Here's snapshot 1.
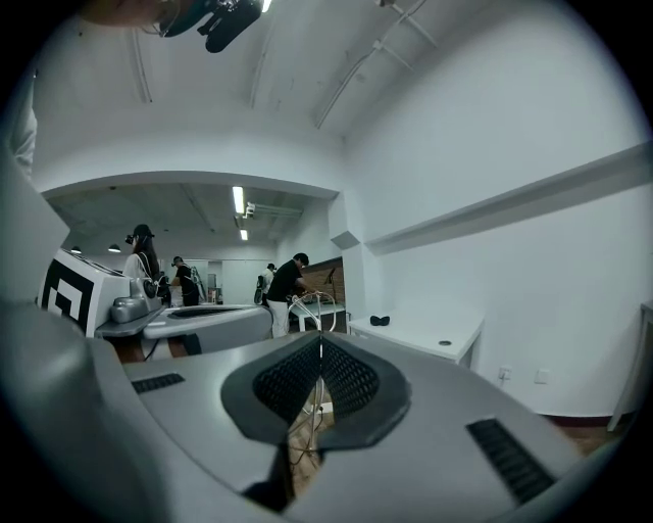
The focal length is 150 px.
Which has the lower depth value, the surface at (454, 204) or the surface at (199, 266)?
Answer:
the surface at (454, 204)
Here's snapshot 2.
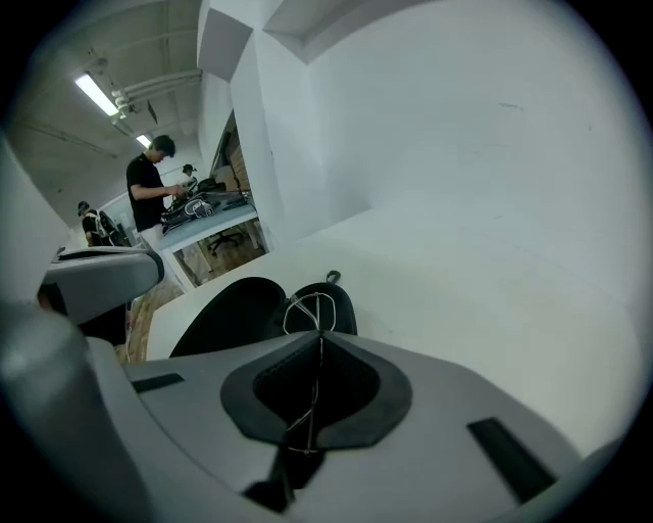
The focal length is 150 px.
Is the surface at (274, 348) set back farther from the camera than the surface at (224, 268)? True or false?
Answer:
false
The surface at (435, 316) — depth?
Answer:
0.5ft
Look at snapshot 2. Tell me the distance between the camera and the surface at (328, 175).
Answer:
1.8ft
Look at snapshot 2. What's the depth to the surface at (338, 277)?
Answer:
0.7ft
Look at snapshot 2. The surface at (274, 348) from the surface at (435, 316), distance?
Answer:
0.6ft
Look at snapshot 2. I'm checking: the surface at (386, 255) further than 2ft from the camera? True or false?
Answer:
false
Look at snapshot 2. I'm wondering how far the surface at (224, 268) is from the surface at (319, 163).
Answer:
6.3ft
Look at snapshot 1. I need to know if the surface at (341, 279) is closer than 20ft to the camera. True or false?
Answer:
true
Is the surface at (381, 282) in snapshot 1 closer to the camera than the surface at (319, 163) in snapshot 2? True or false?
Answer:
false
